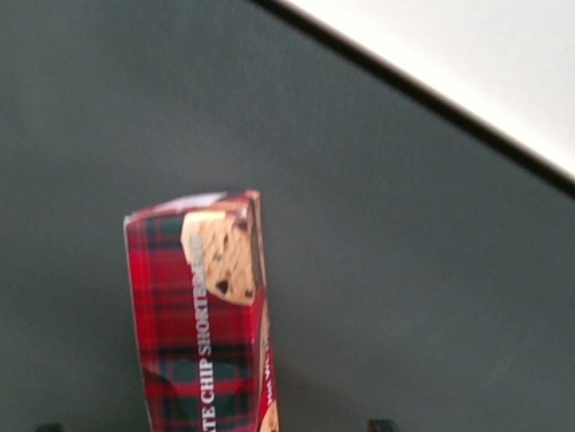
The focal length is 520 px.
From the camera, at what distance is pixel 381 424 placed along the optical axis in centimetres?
13.9

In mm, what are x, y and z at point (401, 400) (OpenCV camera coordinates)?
(60, 97, 270)

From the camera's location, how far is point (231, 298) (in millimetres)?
177

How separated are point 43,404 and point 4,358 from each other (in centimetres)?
3.1

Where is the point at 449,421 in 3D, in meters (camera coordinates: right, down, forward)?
(0.085, 0.109, 0.272)

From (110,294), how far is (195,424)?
99mm

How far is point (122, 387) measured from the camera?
0.258m

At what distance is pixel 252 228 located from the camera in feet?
0.653

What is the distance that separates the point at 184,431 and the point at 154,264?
61mm

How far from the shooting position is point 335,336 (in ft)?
0.874

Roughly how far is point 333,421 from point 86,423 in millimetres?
130

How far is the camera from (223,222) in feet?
0.573

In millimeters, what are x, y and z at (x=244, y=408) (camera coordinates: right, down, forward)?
(-16, 71, 185)

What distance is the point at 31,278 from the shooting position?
250 mm

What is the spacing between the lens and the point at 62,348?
25.3cm

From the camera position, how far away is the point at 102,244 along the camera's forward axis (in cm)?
25.1
